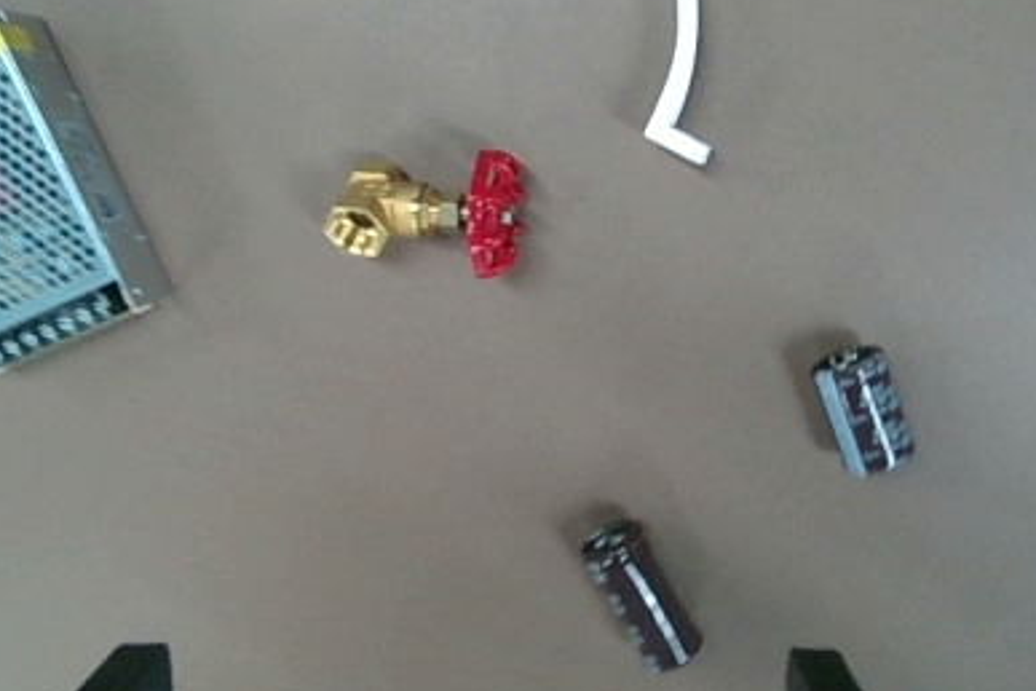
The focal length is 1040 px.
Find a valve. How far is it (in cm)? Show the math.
Position in the image: (384, 204)
Opposite edges: (347, 189), (519, 219)
Size in the image = sqrt((519 - 347)^2 + (219 - 189)^2) = 175 px
Real size ≈ 7.0 cm
Depth = focal length * real size / size in the image = 1040 * 7.0 / 175 = 41.6 cm
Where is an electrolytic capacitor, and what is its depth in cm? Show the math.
Position in the image: (622, 566)
Opposite edges: (603, 526), (679, 667)
Size in the image = sqrt((679 - 603)^2 + (667 - 526)^2) = 160 px
Real size ≈ 6.8 cm
Depth = focal length * real size / size in the image = 1040 * 6.8 / 160 = 44.2 cm
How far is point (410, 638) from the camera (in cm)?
48.2
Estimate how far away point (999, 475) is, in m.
0.45
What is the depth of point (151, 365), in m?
0.46
